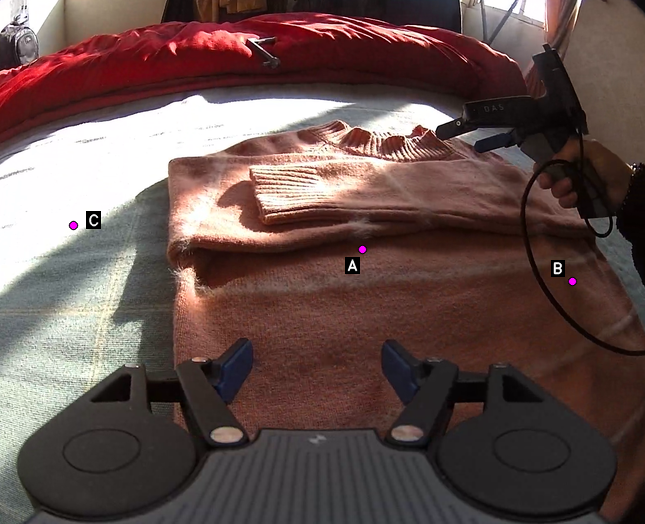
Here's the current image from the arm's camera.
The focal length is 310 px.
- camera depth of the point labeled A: 214 millimetres
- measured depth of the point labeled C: 219 millimetres
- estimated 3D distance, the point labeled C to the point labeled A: 264 millimetres
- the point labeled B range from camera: 227 millimetres
